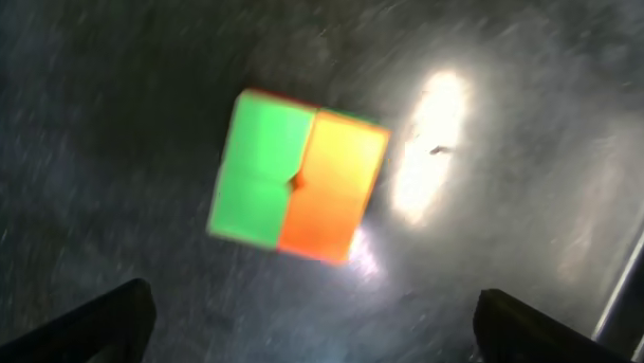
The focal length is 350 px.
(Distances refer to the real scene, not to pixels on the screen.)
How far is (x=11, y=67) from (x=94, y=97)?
0.124ft

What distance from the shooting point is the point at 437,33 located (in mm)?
152

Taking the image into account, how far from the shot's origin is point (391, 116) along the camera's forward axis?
0.525ft

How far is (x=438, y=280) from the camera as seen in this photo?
0.181 meters

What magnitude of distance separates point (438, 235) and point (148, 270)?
150 mm

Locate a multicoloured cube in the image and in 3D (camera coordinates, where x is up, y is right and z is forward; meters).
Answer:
(297,187), at (-0.002, -0.009, 0.130)

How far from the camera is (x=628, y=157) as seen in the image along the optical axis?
16.5cm

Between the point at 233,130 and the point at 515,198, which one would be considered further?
the point at 515,198

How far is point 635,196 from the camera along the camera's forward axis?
170 millimetres

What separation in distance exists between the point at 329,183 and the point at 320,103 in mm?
46

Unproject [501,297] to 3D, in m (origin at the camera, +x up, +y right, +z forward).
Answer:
(-0.029, 0.045, 0.087)

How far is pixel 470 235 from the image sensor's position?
0.573 feet

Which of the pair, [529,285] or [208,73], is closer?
[208,73]

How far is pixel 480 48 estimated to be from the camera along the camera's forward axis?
15.3cm

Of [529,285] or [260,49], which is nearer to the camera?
[260,49]

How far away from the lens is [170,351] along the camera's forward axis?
0.192 metres

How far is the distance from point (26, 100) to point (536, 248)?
256 mm

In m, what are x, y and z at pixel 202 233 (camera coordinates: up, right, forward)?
(-0.026, -0.060, 0.174)
